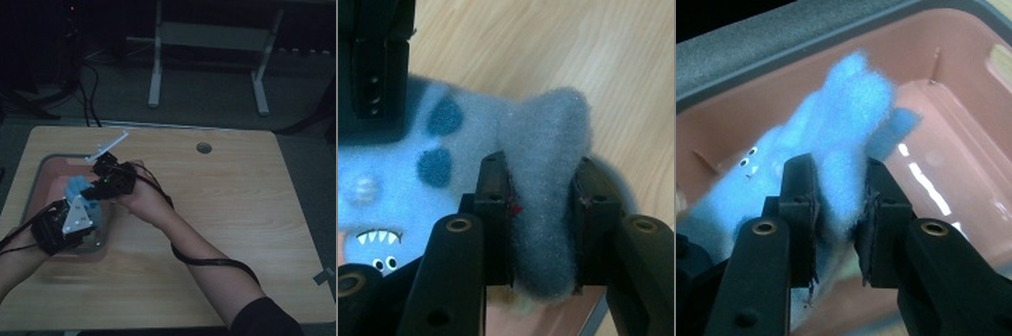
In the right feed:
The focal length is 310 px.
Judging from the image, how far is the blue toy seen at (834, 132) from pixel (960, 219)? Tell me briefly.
Somewhere around 18.5 cm.

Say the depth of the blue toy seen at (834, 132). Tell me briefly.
9.9 cm or so.

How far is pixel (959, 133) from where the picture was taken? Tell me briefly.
28.4 cm, roughly.

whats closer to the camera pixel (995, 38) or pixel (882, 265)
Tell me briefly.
The nearer one is pixel (882, 265).

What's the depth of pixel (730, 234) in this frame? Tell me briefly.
Somewhere near 9.9 cm.

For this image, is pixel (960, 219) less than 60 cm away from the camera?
Yes.

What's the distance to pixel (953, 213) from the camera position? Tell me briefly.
I'd say 25.3 cm.

